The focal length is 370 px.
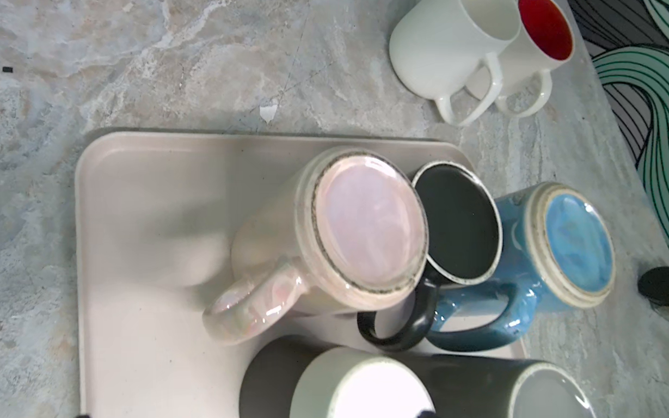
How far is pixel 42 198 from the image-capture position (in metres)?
0.213

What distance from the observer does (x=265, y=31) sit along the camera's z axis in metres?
0.361

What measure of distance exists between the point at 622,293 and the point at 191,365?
0.531 metres

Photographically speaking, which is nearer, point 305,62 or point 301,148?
point 301,148

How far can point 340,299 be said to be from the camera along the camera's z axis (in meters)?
0.192

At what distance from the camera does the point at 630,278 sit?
21.73 inches

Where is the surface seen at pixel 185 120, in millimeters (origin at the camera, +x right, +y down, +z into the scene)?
(-126, -70, 292)

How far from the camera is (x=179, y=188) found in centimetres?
26.7

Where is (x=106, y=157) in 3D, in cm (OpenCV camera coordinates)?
(-16.9, -3.7, 24.5)

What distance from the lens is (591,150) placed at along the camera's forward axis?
23.36 inches

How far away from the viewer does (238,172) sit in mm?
298

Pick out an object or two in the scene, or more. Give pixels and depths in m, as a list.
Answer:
- small black-lidded jar [665,286]: 0.537 m

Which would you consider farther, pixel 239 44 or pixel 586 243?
pixel 239 44

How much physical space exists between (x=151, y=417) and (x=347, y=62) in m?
0.355

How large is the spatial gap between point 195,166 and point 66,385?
16.8cm

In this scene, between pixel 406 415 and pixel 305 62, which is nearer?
pixel 406 415

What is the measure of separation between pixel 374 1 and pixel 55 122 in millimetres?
371

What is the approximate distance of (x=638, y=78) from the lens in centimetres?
70.2
